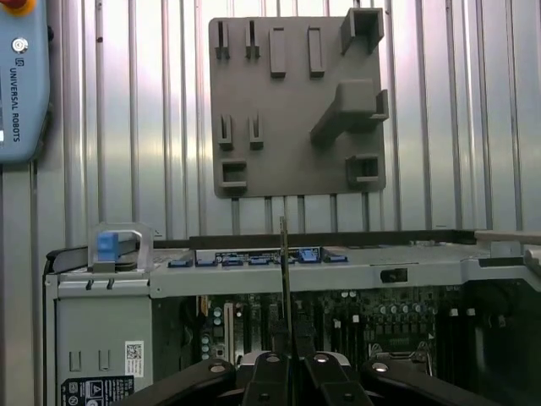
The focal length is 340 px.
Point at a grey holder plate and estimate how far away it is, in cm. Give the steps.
Pixel: (299, 101)
Edges: (296, 17), (302, 194)
Size in pixels = sqrt((302 - 296)^2 + (194 - 17)^2) = 177 px
Real size: about 21.6 cm
Distance from the camera = focal length * real size / size in pixels = 340 * 21.6 / 177 = 41.5 cm
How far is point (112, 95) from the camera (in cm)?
40.1
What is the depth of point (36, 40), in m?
0.360
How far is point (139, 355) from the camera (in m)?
0.233
